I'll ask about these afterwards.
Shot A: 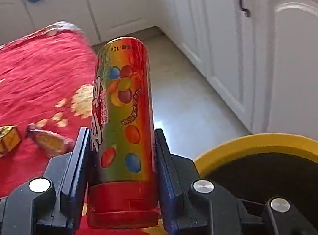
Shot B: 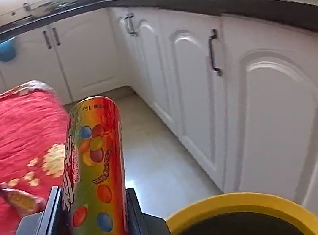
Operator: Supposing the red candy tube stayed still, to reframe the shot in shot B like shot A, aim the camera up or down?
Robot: down
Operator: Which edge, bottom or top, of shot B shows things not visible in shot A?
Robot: top
